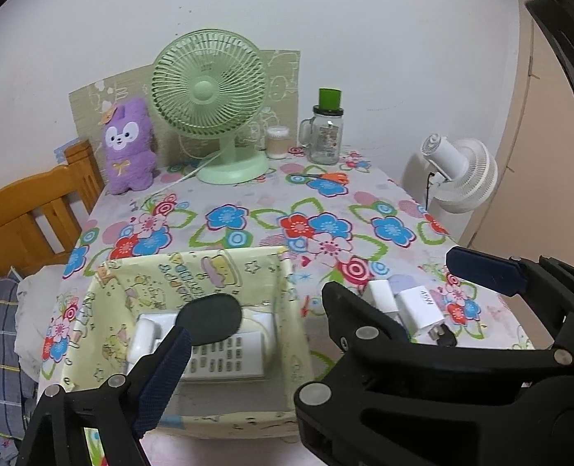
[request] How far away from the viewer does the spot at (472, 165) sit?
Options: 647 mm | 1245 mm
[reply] 647 mm
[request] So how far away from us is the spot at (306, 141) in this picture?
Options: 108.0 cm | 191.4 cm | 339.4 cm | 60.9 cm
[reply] 60.9 cm
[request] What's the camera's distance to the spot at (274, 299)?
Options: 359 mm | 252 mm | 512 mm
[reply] 252 mm
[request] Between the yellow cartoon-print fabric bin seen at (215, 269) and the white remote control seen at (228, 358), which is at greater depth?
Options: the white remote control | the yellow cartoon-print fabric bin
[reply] the yellow cartoon-print fabric bin
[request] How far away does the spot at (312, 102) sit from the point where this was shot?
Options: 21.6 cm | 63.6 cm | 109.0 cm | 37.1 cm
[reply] 63.6 cm
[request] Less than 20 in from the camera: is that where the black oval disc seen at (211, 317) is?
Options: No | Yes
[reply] Yes
